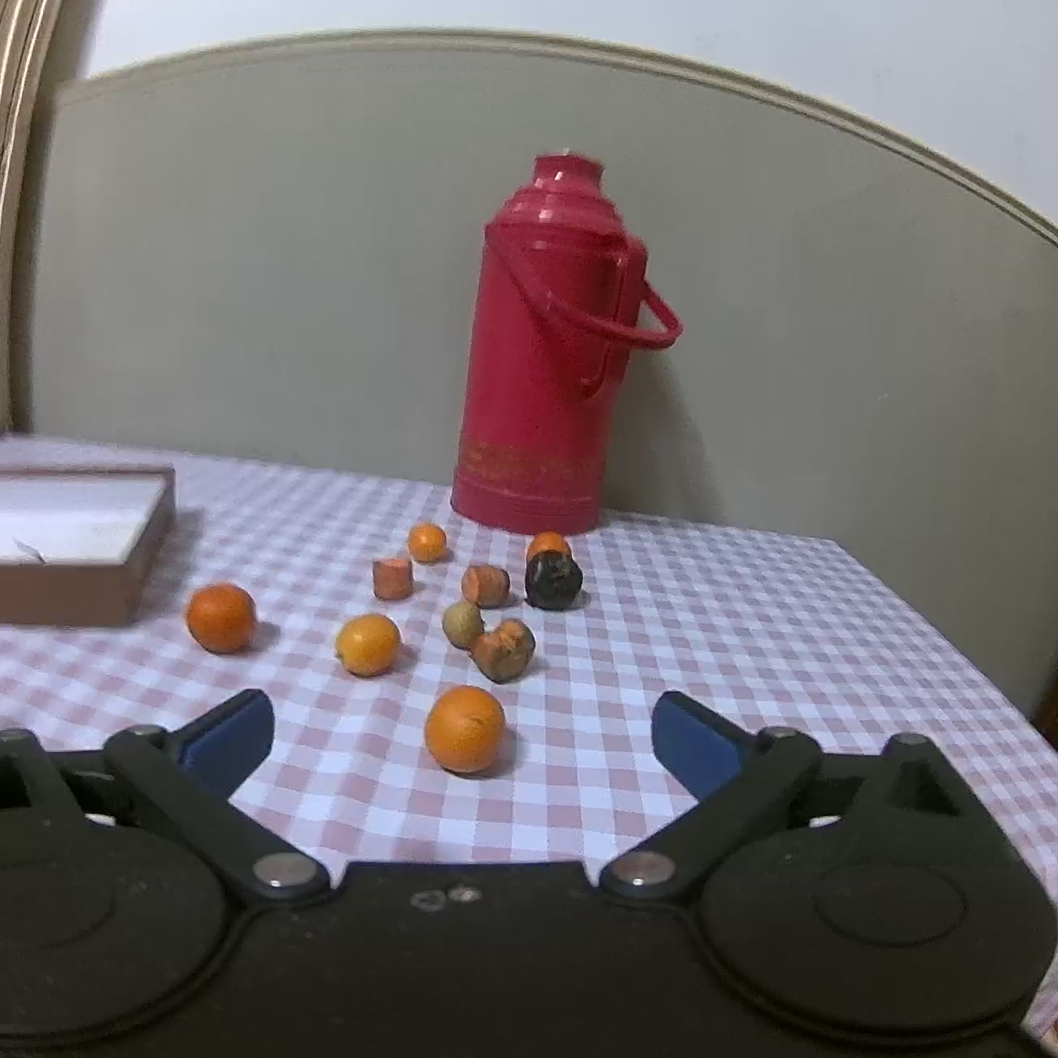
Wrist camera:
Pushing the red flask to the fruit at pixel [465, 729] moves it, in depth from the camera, closer
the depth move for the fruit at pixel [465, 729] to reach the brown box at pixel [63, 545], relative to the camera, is farther
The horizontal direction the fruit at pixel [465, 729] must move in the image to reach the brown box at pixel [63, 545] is left.
